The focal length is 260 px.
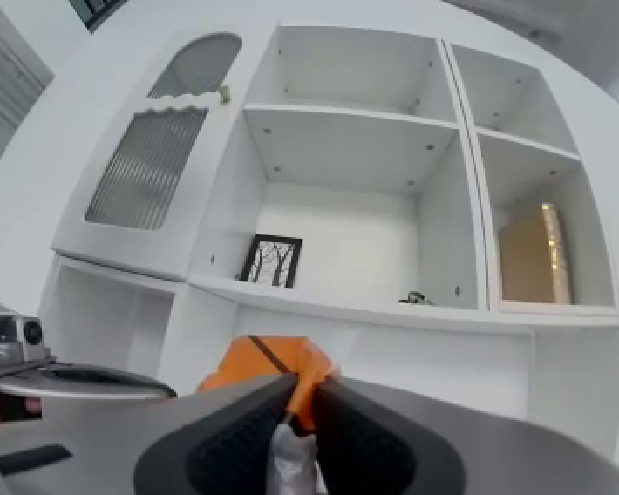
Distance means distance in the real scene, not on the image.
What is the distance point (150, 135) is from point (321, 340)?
518 millimetres

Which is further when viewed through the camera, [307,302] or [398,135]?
[398,135]

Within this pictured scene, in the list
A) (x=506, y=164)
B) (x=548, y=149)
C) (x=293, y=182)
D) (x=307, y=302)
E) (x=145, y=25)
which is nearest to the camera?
(x=307, y=302)

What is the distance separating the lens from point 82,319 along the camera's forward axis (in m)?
0.400

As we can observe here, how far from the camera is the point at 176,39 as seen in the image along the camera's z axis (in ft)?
1.736

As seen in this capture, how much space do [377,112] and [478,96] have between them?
1.475 feet

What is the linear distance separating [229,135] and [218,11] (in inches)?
49.77

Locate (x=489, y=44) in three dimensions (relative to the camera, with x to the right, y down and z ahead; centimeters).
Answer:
(77.2, -87.0, 81.9)

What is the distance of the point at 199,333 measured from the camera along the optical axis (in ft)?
1.240

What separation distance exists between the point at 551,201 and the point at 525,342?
331 millimetres

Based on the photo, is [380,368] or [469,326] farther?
[380,368]

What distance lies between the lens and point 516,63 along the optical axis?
47.8cm

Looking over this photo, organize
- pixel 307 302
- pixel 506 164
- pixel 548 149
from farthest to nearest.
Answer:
pixel 506 164, pixel 548 149, pixel 307 302

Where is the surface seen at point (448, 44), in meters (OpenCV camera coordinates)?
(0.334, -0.486, 0.488)

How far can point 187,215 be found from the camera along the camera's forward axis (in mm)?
355

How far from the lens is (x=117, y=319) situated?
489 millimetres

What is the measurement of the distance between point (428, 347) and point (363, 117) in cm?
46.5

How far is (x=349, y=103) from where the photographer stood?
71.9cm

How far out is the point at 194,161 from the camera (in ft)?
1.258

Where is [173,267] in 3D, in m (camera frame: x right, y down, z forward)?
(-0.182, 0.028, 0.331)

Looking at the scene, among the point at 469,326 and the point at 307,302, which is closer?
the point at 307,302

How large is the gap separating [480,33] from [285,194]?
46.67 inches

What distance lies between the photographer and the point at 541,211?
0.441m
